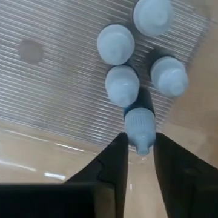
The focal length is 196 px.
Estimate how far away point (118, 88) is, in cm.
9.6
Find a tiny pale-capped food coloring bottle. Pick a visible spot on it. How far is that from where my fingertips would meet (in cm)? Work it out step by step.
Where the fingertips would meet: pixel (145, 142), depth ≈ 10.9 cm
Tiny pale-capped food coloring bottle: pixel (140, 123), depth ≈ 10.1 cm
Forward = object depth - fingertip depth = 10.1 - 10.9 = -0.8 cm
Right of the fingertips ≈ -0.3 cm
Down from the fingertips ≈ -1.1 cm
Total distance = sqrt(forward^2 + right^2 + down^2) = sqrt((-0.8)^2 + (-0.3)^2 + (-1.1)^2) = 1.4 cm
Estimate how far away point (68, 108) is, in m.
0.15
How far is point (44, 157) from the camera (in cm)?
16.7
